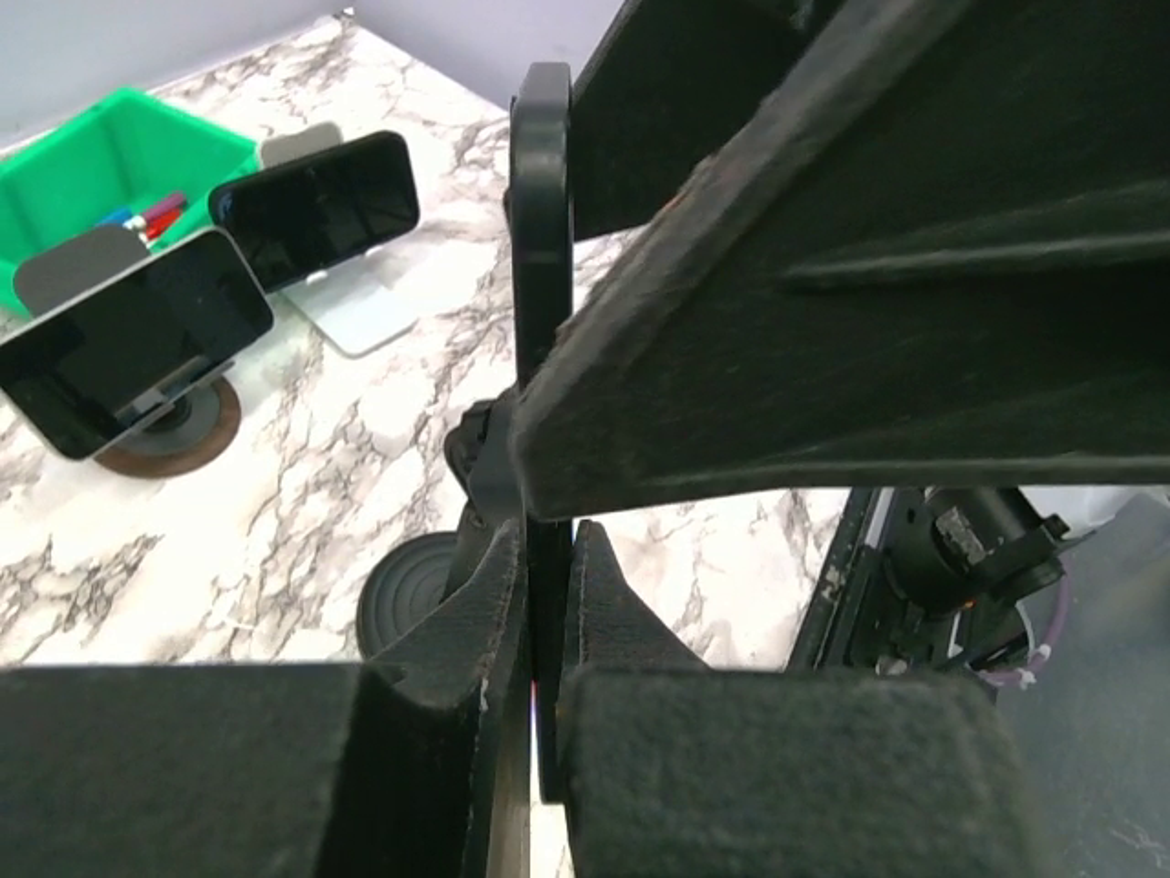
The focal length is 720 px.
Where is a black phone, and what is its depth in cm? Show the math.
Pixel: (306, 214)
Opposite edges: (301, 160), (340, 263)
Apparent size = √((340 − 301)² + (263 − 160)²) = 110 px
Real size ≈ 7.3 cm
Depth = focal length × real size ÷ apparent size = 720 × 7.3 ÷ 110 = 47.8 cm
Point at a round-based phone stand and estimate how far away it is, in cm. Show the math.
Pixel: (192, 434)
Opposite edges: (128, 476), (239, 399)
Apparent size = √((239 − 128)² + (476 − 399)²) = 135 px
Real size ≈ 8.3 cm
Depth = focal length × real size ÷ apparent size = 720 × 8.3 ÷ 135 = 44.3 cm
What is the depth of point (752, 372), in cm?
7.3
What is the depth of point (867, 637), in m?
0.51
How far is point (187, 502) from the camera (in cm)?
44.1
